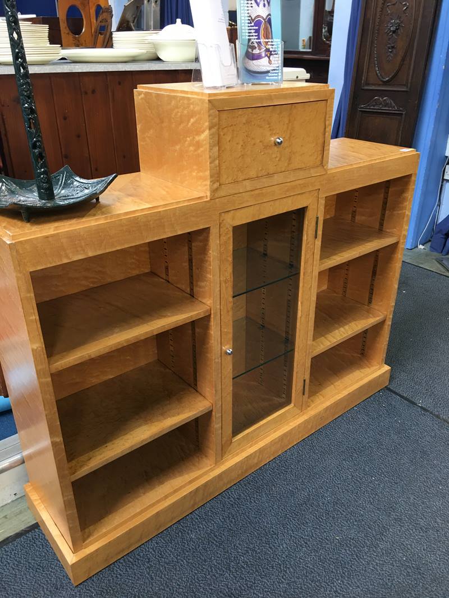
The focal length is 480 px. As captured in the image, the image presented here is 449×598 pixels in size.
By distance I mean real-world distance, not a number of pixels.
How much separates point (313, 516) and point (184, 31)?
6.06 feet

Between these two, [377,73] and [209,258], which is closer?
[209,258]

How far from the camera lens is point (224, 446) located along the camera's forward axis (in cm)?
156

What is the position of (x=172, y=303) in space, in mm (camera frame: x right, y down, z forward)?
(-148, 13, 1345)

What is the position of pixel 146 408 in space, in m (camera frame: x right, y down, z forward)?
(-0.24, 0.33, 1.44)

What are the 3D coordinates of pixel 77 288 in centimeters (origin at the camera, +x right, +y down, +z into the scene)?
(-43, -3, 140)

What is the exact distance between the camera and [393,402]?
79.0 inches

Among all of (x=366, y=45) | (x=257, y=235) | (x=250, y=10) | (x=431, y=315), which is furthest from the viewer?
(x=366, y=45)

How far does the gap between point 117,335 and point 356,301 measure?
119 centimetres

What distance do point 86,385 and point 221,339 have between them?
493 millimetres

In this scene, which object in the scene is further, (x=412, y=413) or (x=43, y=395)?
(x=412, y=413)

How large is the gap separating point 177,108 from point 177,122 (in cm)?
3

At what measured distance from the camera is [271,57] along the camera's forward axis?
4.20 ft

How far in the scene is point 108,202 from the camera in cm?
114

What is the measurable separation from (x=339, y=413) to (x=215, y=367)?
0.77 metres

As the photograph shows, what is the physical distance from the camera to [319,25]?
4.45 metres

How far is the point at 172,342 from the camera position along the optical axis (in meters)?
1.56

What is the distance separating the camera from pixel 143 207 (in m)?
1.10

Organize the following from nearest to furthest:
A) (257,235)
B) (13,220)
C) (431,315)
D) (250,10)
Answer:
(13,220)
(250,10)
(257,235)
(431,315)

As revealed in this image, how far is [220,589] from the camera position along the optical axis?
1.31 metres

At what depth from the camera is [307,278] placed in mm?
1549

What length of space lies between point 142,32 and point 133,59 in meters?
0.12

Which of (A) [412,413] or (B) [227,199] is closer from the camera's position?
(B) [227,199]
